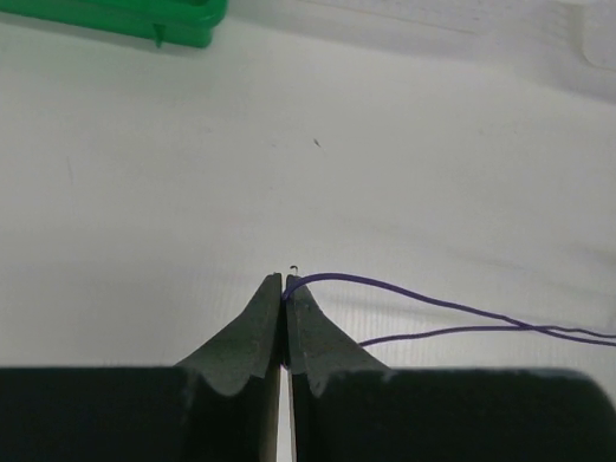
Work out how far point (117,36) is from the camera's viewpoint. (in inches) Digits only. 13.8
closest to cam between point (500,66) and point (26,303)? point (26,303)
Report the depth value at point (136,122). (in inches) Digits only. 13.4
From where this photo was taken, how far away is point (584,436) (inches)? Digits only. 1.2
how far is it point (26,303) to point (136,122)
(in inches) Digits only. 6.0
